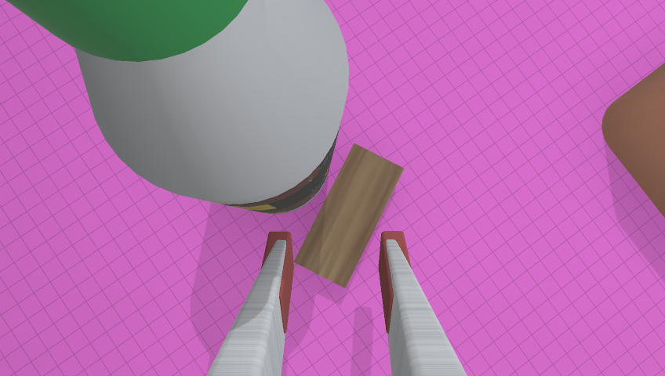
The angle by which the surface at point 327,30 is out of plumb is 24°.
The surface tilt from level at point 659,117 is 90°.
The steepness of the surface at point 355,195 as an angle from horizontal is 0°.
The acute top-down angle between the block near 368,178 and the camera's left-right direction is 63°.
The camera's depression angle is 84°.
